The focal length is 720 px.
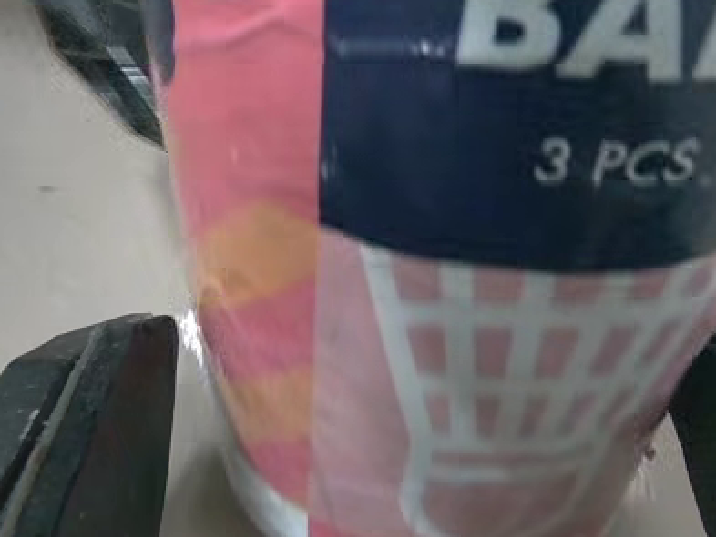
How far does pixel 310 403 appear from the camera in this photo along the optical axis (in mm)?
71

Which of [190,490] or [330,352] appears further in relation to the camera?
[190,490]

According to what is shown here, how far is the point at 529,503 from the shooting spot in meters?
0.076

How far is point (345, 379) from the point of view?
0.067 meters

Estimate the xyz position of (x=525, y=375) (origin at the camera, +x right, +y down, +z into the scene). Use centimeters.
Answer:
(1.5, 1.0, 6.4)

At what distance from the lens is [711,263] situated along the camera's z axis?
2.48 inches

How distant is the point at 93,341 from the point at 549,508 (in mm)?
53

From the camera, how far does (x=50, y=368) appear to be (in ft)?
0.230

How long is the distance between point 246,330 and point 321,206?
1.9 cm

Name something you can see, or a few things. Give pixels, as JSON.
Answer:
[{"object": "tube", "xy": [489, 193]}]

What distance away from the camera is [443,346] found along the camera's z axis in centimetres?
6.3

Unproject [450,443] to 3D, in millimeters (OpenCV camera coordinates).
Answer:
(9, 17, 68)

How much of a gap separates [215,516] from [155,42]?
0.214ft

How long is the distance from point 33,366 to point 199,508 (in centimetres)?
3.9

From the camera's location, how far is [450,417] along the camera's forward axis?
0.219ft

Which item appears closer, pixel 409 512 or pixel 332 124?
pixel 332 124

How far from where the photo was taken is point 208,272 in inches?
2.85
